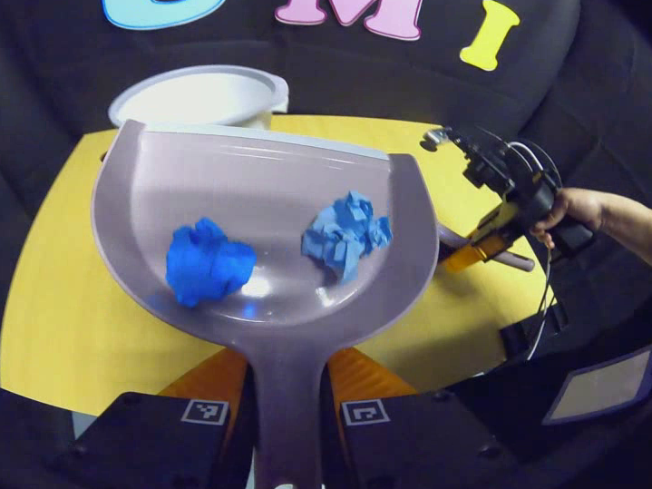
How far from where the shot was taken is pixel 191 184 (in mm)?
148

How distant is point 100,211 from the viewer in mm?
105

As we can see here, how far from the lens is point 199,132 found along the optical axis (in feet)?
0.487

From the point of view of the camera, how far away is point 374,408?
0.242 feet

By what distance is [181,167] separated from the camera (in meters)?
0.146

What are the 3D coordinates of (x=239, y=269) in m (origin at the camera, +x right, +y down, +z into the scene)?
(-0.045, 0.015, 0.146)

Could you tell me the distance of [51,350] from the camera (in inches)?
7.78

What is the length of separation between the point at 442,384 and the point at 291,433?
0.256m

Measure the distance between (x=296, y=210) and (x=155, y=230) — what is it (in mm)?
81

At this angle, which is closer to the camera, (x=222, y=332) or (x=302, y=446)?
(x=302, y=446)

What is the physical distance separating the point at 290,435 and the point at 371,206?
14.3 centimetres

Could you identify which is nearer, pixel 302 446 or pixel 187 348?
pixel 302 446

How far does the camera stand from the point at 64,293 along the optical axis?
24.3 cm

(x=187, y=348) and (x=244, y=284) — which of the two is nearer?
(x=244, y=284)

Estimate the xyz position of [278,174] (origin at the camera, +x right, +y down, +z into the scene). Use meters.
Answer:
(-0.027, -0.046, 0.164)

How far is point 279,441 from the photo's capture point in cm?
8.1

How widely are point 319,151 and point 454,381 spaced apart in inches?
12.07

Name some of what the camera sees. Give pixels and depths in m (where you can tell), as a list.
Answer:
- garbage bin (200, 94)
- dustpan (258, 220): 0.159 m
- desk (68, 339)
